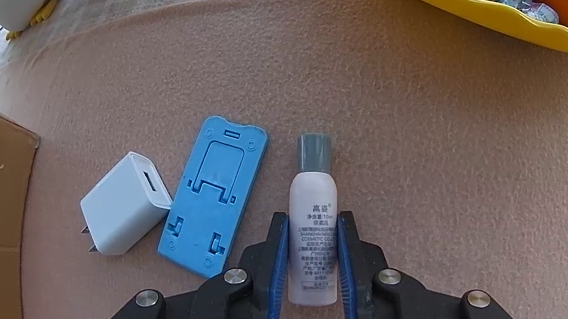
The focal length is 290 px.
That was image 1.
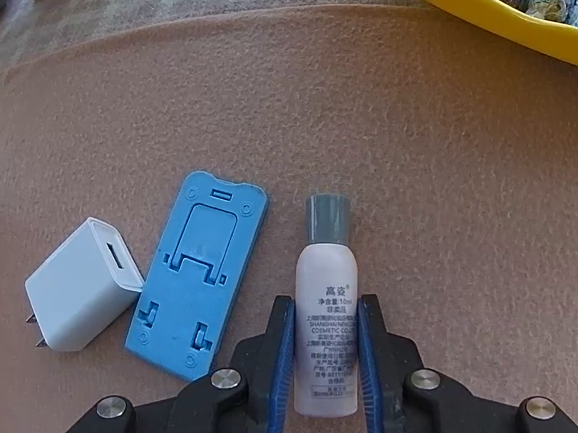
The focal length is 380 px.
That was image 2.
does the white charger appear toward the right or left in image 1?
Left
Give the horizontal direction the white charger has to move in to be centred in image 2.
Right
